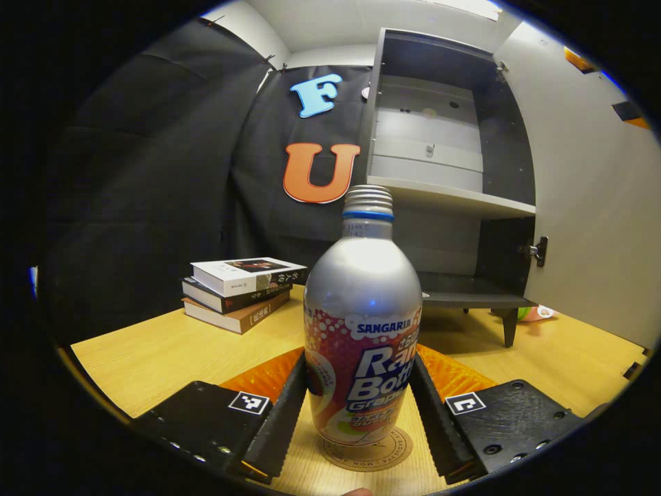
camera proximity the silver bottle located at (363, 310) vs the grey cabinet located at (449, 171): silver bottle
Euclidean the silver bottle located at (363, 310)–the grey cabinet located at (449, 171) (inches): 23.5
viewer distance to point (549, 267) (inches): 8.8
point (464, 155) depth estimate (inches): 19.8
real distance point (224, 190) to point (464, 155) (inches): 33.9
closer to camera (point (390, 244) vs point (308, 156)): point (390, 244)
